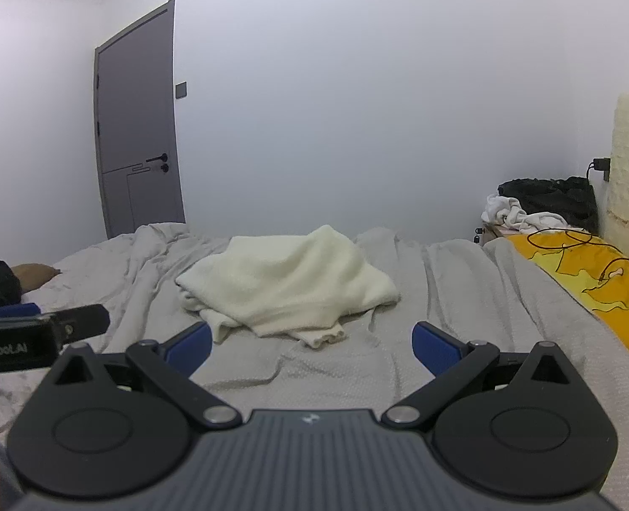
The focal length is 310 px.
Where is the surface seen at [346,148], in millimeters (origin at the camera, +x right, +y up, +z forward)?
(138, 465, 1305)

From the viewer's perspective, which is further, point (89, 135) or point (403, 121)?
point (89, 135)

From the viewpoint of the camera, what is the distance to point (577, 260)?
1.736 feet

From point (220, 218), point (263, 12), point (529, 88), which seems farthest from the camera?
point (220, 218)

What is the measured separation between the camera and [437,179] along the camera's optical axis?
3.913 ft

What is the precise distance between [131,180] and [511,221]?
2302mm

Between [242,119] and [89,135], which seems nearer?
[242,119]

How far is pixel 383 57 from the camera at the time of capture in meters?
1.11

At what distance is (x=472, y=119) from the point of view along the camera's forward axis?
1.06 metres

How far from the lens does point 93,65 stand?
180.7 centimetres

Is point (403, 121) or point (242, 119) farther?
point (242, 119)

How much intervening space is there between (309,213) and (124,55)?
1906 millimetres

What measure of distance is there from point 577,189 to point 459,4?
0.90 meters

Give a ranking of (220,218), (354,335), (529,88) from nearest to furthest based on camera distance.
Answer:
(354,335), (529,88), (220,218)

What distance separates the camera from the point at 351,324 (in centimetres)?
48.6

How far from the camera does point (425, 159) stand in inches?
46.69

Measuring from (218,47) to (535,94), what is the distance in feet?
5.16

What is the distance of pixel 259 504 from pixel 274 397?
360 millimetres

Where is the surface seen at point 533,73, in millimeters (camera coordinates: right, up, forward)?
(904, 746, 883)

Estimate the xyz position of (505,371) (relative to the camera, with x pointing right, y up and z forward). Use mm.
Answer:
(59, -36, 78)

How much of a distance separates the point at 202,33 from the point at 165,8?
1.630 feet

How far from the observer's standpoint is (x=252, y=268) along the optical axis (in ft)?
2.00

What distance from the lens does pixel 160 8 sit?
141.4 cm
